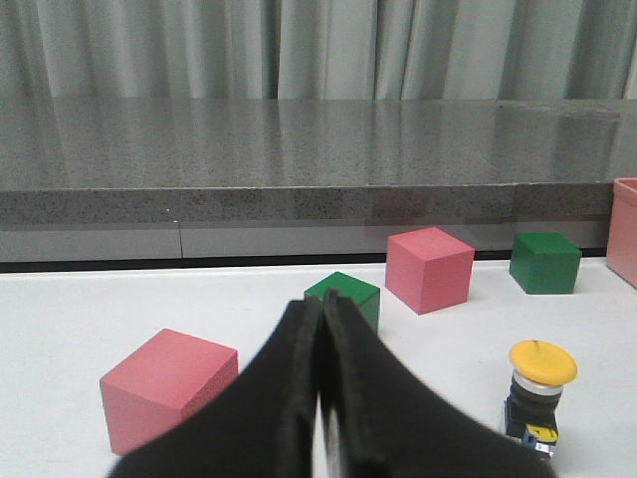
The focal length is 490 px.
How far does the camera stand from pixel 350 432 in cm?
6.6

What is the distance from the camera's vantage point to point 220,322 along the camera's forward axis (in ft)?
1.52

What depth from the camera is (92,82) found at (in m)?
1.07

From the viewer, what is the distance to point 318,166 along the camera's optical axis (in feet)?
1.97

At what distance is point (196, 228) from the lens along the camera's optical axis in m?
0.55

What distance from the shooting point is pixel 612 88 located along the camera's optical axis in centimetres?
115.6

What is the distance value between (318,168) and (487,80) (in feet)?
2.29

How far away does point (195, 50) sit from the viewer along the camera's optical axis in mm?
1033

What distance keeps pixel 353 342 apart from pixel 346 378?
15mm

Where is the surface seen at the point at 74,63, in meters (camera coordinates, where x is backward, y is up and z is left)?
(-1.038, 0.324, 0.517)

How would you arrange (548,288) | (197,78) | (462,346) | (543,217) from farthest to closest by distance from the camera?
(197,78), (543,217), (548,288), (462,346)

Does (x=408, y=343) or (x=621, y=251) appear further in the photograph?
(x=621, y=251)

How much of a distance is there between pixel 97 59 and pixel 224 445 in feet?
3.79

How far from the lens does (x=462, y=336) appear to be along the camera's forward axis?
44.7cm

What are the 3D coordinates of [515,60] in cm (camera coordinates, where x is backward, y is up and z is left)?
(-113.9, 36.3, -45.4)

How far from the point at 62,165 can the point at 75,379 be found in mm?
295

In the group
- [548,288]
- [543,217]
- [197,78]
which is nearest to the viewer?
[548,288]

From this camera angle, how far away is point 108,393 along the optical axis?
0.985 ft

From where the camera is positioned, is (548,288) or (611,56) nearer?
(548,288)

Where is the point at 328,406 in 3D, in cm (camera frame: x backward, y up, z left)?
(-9.7, -3.8, -0.2)

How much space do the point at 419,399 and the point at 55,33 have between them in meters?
1.15

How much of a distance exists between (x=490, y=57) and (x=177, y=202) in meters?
0.86
